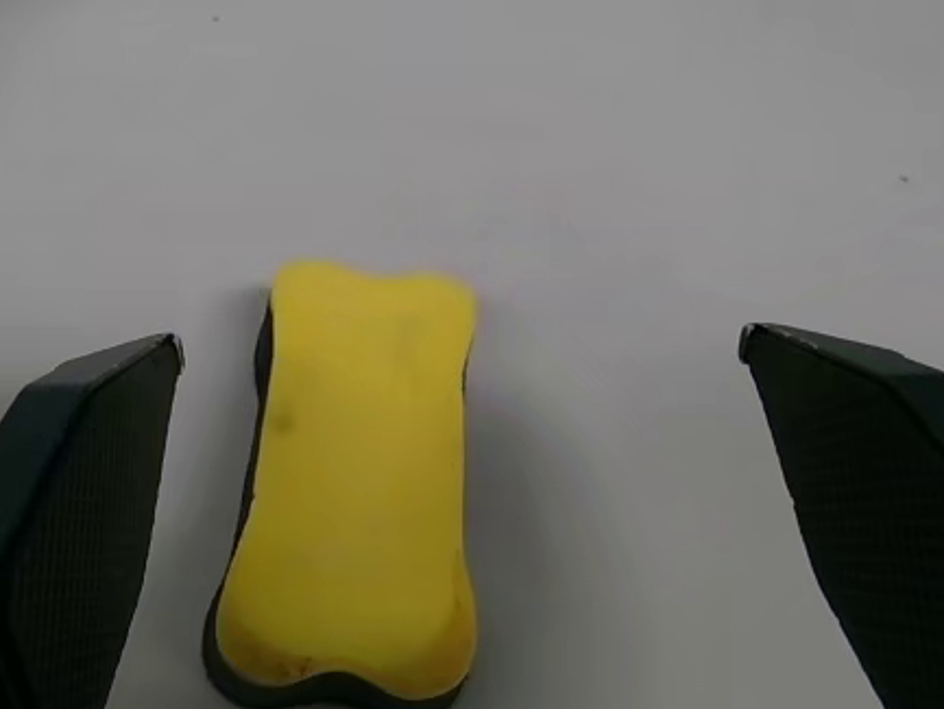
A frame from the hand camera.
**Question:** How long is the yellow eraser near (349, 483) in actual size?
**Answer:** I'd guess 6.4 centimetres.

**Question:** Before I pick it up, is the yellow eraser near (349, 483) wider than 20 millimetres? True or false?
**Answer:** True

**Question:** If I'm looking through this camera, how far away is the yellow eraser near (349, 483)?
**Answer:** Its depth is about 12.0 centimetres.

